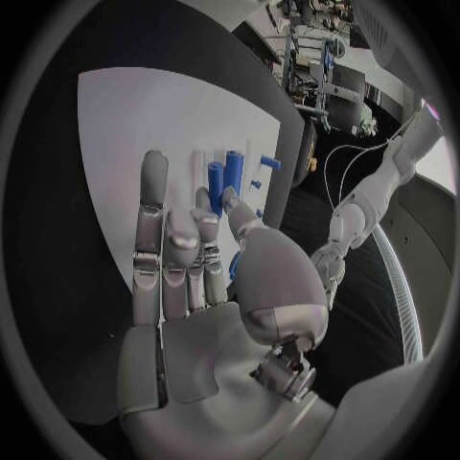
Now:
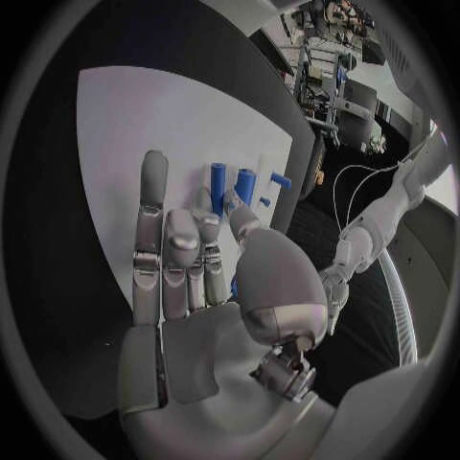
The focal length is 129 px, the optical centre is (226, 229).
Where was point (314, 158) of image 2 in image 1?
[306, 145]
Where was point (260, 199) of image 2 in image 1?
[251, 182]
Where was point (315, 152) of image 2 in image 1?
[306, 139]
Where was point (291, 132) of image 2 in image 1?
[280, 118]
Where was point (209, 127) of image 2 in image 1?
[202, 118]
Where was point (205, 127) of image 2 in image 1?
[199, 118]
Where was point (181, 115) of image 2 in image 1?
[178, 108]
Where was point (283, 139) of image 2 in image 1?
[271, 125]
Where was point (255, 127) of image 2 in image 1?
[244, 116]
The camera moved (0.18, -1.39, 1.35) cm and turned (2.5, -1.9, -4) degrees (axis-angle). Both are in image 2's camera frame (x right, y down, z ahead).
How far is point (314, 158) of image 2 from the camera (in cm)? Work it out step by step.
In image 1: (306, 145)
Lens distortion: too large to triangulate
Depth ≈ 111.7 cm
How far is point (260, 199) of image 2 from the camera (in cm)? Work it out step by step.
In image 1: (251, 182)
Lens distortion: too large to triangulate
Depth ≈ 25.0 cm
